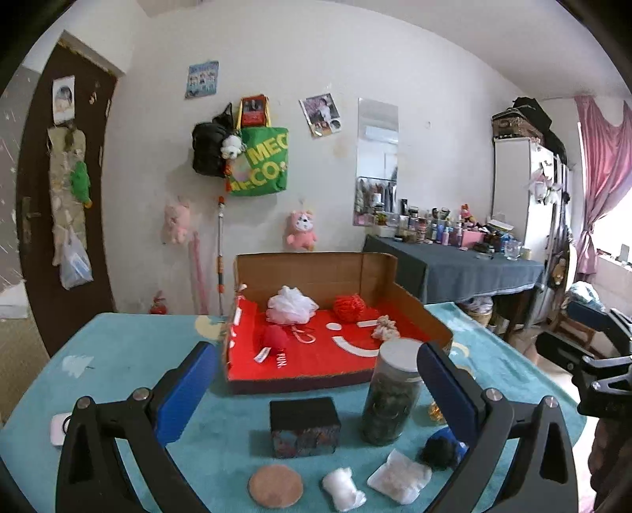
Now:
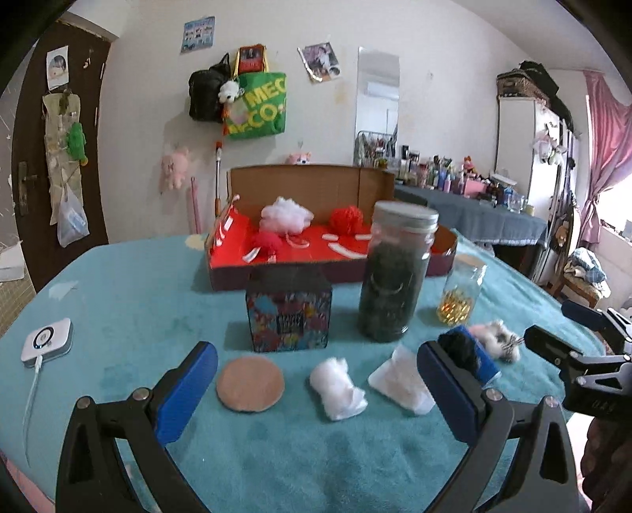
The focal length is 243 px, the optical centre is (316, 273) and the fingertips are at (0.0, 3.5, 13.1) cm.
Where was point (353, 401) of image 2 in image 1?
[356, 501]
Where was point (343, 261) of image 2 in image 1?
[347, 373]
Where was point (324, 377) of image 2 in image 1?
[334, 485]
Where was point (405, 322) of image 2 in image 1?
[400, 431]
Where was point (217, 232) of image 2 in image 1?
[229, 334]
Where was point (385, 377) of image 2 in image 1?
[381, 478]
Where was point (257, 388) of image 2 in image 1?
[282, 492]
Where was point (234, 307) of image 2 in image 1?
[254, 415]
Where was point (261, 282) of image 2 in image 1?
[283, 421]
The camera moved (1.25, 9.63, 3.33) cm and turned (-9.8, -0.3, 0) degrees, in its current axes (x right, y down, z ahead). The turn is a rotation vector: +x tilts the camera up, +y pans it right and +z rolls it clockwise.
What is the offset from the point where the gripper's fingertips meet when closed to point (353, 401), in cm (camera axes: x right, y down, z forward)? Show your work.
In image 1: (356, 501)
Lens distortion: too large to triangulate
Depth by eye ≈ 14.7 cm
Right of the camera ≈ 2.5 cm
Down from the camera ≈ 8.7 cm
From the fingertips = (right, down, depth) - fingertips = (2.5, 8.7, 14.7) - (0.0, 3.5, 13.1) = (2.5, 5.2, 1.6) cm
Would closing now pinch that exact spot? no
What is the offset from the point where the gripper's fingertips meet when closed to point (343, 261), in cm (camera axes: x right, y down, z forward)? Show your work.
In image 1: (347, 373)
Lens distortion: too large to triangulate
Depth by eye ≈ 29.3 cm
Right of the camera = (x - centre x) · depth / focal length = (343 - 316) · 29.3 / 243 = 3.3 cm
Down from the camera = (y - centre y) · depth / focal length = (261 - 273) · 29.3 / 243 = -1.4 cm
From the fingertips = (right, down, depth) - fingertips = (3.3, -1.4, 29.3) - (0.0, 3.5, 13.1) = (3.3, -4.9, 16.2) cm
Would closing now pinch that exact spot? no
